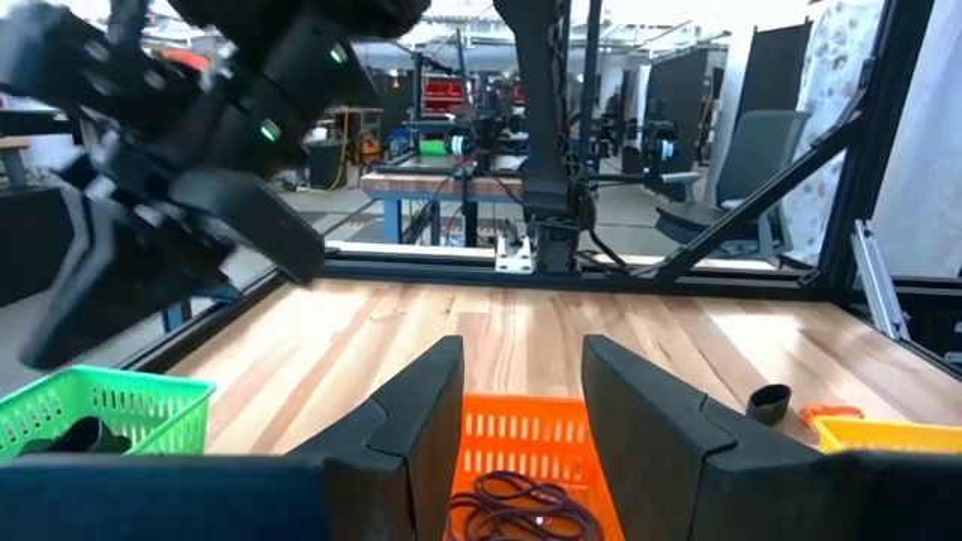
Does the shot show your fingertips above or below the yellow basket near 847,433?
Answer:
Above.
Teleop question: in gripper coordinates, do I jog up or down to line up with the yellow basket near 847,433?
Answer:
Down.
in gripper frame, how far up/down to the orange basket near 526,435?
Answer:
0.143 m down.
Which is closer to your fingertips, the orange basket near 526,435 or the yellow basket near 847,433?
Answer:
The orange basket.
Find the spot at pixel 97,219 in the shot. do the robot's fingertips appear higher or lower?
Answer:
Lower.
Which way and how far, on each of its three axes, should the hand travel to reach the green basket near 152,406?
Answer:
0.226 m to the left; 0.132 m down; 0.167 m forward.
